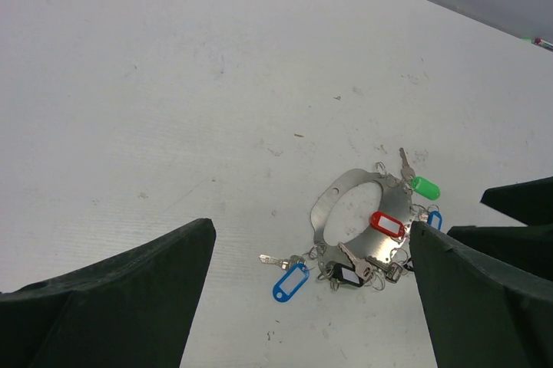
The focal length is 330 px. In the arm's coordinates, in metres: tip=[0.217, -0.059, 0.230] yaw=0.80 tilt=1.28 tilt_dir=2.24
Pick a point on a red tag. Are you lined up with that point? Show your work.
Red tag: at (384, 222)
Where the gripper would land if lowered straight down: (232, 275)
Offset right in the image ≈ 0.186 m
Offset up in the image ≈ 0.076 m
Image right, in the arm's axes = (cos(yaw), sin(yaw)) = (cos(0.80), sin(0.80)) = (0.697, 0.717)
Image up, in the arm's axes = (-sin(yaw), cos(yaw)) = (-0.717, 0.697)
Move = offset right * image right + offset up * image up = 0.186 * (0.697, 0.717) + 0.076 * (-0.717, 0.697) = (0.075, 0.186) m
New position = tip + move = (0.217, -0.059) + (0.075, 0.186) = (0.292, 0.127) m
Distance to move = sqrt(0.075^2 + 0.186^2) = 0.201 m
Lined up (within 0.02 m)? 0.201 >= 0.02, so no
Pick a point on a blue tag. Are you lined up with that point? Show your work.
Blue tag: at (284, 289)
Where the gripper would land if lowered straight down: (232, 275)
Offset right in the image ≈ 0.056 m
Offset up in the image ≈ -0.011 m
Image right, in the arm's axes = (cos(yaw), sin(yaw)) = (cos(0.80), sin(0.80)) = (0.697, 0.717)
Image up, in the arm's axes = (-sin(yaw), cos(yaw)) = (-0.717, 0.697)
Move = offset right * image right + offset up * image up = 0.056 * (0.697, 0.717) + (-0.011) * (-0.717, 0.697) = (0.047, 0.032) m
New position = tip + move = (0.217, -0.059) + (0.047, 0.032) = (0.264, -0.027) m
Distance to move = sqrt(0.047^2 + 0.032^2) = 0.057 m
Lined up (within 0.02 m)? 0.057 >= 0.02, so no
